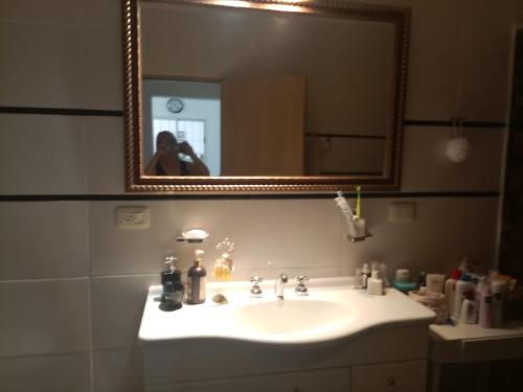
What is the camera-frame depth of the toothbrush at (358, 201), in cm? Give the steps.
Opposite edges: (358, 185), (357, 217)
True size parallel to the image plane ≈ 12.4 cm
Size in the image = √((358 - 357)² + (217 - 185)²) = 32 px
Focal length ≈ 380 px
Distance = focal length × true size / size in the image = 380 × 12.4 / 32 = 147.2 cm
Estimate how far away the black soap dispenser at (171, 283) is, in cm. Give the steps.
Opposite edges: (173, 255), (170, 311)
True size parallel to the image plane ≈ 18.3 cm
Size in the image = √((173 - 170)² + (311 - 255)²) = 56 px
Distance = focal length × true size / size in the image = 380 × 18.3 / 56 = 124.2 cm
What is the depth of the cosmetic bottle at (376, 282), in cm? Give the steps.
Opposite edges: (374, 269), (374, 295)
True size parallel to the image plane ≈ 9.5 cm
Size in the image = 295 - 269 = 26 px
Distance = focal length × true size / size in the image = 380 × 9.5 / 26 = 138.8 cm
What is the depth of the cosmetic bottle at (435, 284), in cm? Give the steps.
Opposite edges: (425, 283), (444, 283)
True size parallel to the image plane ≈ 7.6 cm
Size in the image = 444 - 425 = 19 px
Distance = focal length × true size / size in the image = 380 × 7.6 / 19 = 152.0 cm
